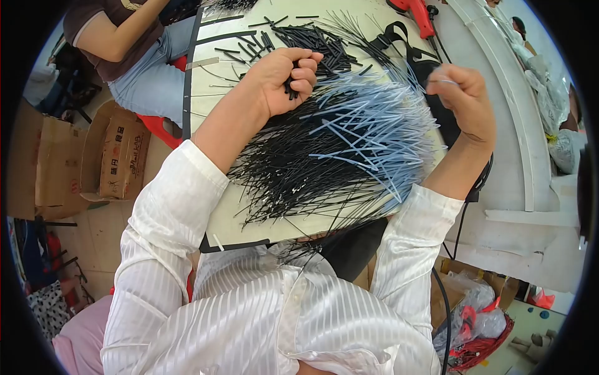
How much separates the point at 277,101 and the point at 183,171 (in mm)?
124

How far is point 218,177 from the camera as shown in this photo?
19.7cm

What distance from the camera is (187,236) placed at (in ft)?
0.637

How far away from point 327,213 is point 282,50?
212mm

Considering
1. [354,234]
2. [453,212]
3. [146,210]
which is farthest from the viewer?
[354,234]

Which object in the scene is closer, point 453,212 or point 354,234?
point 453,212

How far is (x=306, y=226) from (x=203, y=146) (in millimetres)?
163

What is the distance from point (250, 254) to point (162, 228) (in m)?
0.271

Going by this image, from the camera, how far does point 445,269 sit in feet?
3.431

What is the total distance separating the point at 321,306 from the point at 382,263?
115mm

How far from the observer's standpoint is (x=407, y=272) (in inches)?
8.66

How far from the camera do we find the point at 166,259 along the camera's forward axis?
0.536ft

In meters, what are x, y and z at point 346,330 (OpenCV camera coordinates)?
(0.052, 0.158, 0.172)

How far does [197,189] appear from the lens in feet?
0.604

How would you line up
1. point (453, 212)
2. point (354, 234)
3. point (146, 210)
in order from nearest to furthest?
1. point (146, 210)
2. point (453, 212)
3. point (354, 234)

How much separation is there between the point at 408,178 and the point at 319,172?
0.485ft

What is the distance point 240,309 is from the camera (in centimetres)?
15.1

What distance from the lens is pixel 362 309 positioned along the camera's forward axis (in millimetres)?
191

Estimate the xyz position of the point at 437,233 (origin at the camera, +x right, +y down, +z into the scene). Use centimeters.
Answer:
(20.0, 6.0, 22.3)

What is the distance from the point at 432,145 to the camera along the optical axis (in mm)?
254

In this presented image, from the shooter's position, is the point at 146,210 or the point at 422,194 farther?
the point at 422,194

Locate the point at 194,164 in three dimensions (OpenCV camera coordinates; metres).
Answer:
(-0.109, -0.029, 0.174)

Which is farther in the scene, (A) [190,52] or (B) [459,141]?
(A) [190,52]
